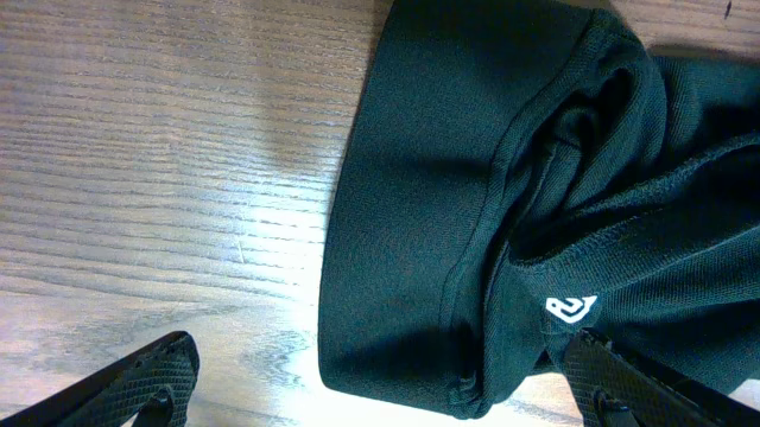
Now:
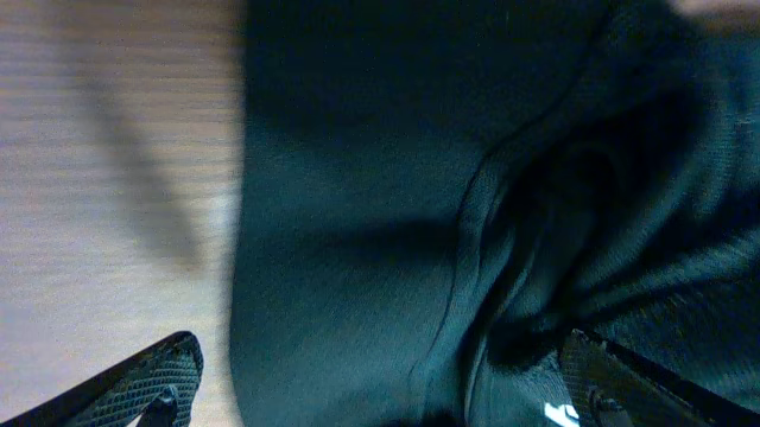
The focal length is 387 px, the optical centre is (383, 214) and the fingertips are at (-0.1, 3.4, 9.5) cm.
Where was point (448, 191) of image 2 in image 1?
[487, 140]
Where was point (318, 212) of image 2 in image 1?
[396, 147]
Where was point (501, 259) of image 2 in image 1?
[520, 186]
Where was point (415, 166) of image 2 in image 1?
[468, 121]
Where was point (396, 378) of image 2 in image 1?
[435, 281]
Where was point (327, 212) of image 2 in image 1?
[402, 147]
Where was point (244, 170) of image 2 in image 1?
[357, 112]
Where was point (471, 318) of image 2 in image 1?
[496, 227]
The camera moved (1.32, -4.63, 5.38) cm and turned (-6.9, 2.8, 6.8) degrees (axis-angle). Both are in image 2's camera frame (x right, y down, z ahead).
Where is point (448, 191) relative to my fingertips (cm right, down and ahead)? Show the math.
In image 1: (487, 140)
Lens distortion: small
Without the rotation = (487, 140) rotated by (6.9, -2.8, -6.8) degrees = (458, 80)
Parallax in y = 80 - 191 = -111 px
Pixels from centre = 80 - 214 = -134 px
Depth = (focal length * move down - pixels from centre * move ahead) / parallax = (387 * (-4.63) - (-134) * 5.38) / (-111) = (-1791.81 - (-720.92)) / (-111) = -1070.89 / (-111) = 9.6 cm
Right of the camera = (x - centre x) * depth / focal length = (448 - 383) * 9.6 / 387 = 1.6 cm
Down from the camera = (y - centre y) * depth / focal length = (191 - 214) * 9.6 / 387 = -0.6 cm
Offset = (right, down, depth) - fingertips = (1.6, -0.6, 9.6) - (-0.1, 3.4, 9.5) = (1.7, -4.0, 0.1) cm
Would closing now pinch that exact spot? no
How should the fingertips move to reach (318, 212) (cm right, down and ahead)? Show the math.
In image 1: (396, 147)
Lens distortion: small
Without the rotation = (396, 147) rotated by (6.9, -2.8, -6.8) degrees = (366, 98)
Parallax in y = 98 - 212 = -114 px
Pixels from centre = 98 - 214 = -116 px
Depth = (focal length * move down - pixels from centre * move ahead) / parallax = (387 * (-4.63) - (-116) * 5.38) / (-114) = (-1791.81 - (-624.08)) / (-114) = -1167.73 / (-114) = 10.2 cm
Right of the camera = (x - centre x) * depth / focal length = (318 - 383) * 10.2 / 387 = -1.7 cm
Down from the camera = (y - centre y) * depth / focal length = (212 - 214) * 10.2 / 387 = -0.1 cm
Offset = (right, down, depth) - fingertips = (-1.7, -0.1, 10.2) - (-0.1, 3.4, 9.5) = (-1.6, -3.5, 0.7) cm
Would closing now pinch that exact spot? no
